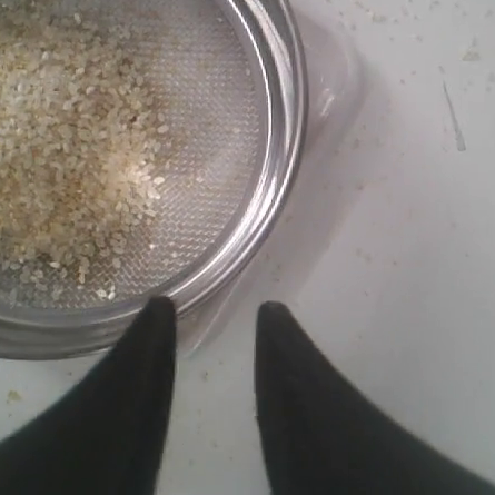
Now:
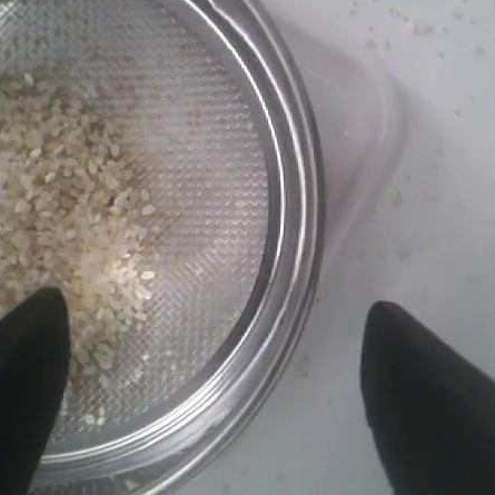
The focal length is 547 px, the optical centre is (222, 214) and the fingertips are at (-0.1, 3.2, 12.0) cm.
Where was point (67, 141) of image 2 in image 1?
[104, 67]
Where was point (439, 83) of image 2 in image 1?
[390, 59]
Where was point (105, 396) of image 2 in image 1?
[116, 275]
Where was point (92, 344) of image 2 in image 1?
[109, 231]
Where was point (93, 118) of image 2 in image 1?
[125, 54]
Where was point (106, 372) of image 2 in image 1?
[118, 256]
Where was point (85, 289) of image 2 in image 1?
[109, 183]
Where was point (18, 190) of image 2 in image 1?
[65, 94]
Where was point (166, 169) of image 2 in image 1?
[179, 99]
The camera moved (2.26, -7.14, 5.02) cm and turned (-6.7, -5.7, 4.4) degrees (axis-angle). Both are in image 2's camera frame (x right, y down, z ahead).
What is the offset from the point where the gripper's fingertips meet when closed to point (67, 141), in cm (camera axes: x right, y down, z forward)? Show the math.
Match in image 1: (104, 67)
Lens distortion: small
Without the rotation = (104, 67) rotated by (6.7, 5.7, -4.4) degrees = (143, 7)
Parallax in y = 7 - 141 = -134 px
Pixels from centre = 7 - 214 = -207 px
Depth = (focal length · move down - pixels from centre · move ahead) / parallax = (547 · (-7.14) - (-207) · 5.02) / (-134) = (-3905.58 - (-1039.14)) / (-134) = -2866.44 / (-134) = 21.4 cm
Right of the camera = (x - centre x) · depth / focal length = (67 - 222) · 21.4 / 547 = -6.1 cm
Down from the camera = (y - centre y) · depth / focal length = (141 - 214) · 21.4 / 547 = -2.9 cm
From the fingertips = (right, down, depth) - fingertips = (-6.1, -2.9, 21.4) - (-0.1, 3.2, 12.0) = (-6.0, -6.1, 9.4) cm
Between the fingers? no
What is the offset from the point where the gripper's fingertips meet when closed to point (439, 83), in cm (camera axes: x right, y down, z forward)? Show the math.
Match in image 1: (390, 59)
Lens distortion: small
Without the rotation = (390, 59) rotated by (6.7, 5.7, -4.4) degrees = (444, -36)
Parallax in y = -36 - 83 = -119 px
Pixels from centre = -36 - 214 = -250 px
Depth = (focal length · move down - pixels from centre · move ahead) / parallax = (547 · (-7.14) - (-250) · 5.02) / (-119) = (-3905.58 - (-1255)) / (-119) = -2650.58 / (-119) = 22.3 cm
Right of the camera = (x - centre x) · depth / focal length = (439 - 222) · 22.3 / 547 = 8.8 cm
Down from the camera = (y - centre y) · depth / focal length = (83 - 214) · 22.3 / 547 = -5.3 cm
From the fingertips = (right, down, depth) - fingertips = (8.8, -5.3, 22.3) - (-0.1, 3.2, 12.0) = (8.9, -8.5, 10.3) cm
Between the fingers? no
